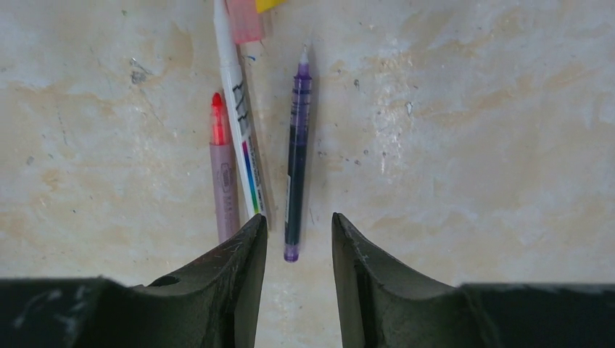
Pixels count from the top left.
**I'm aiming for the purple pen at (220, 145): left or right from here?**
left

**What distance separates the purple pen at (220, 145) from the camera?**
16.1cm

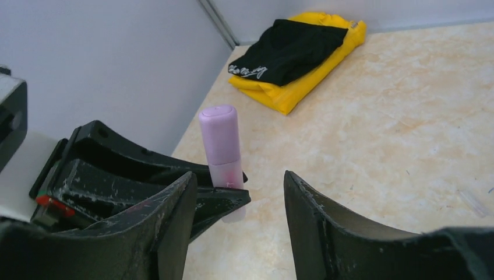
**I'm aiming for the lilac cap: left or right from here?**
left

**What distance separates the lilac cap from the camera?**
15.4cm

